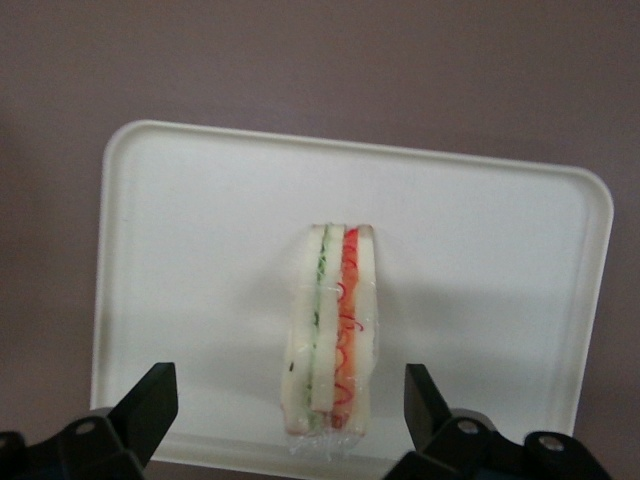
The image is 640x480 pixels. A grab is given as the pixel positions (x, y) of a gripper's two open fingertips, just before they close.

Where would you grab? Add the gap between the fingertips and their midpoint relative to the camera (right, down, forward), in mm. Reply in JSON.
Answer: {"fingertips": [[257, 392], [399, 362]], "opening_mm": 87, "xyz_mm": [3, 79, 230]}

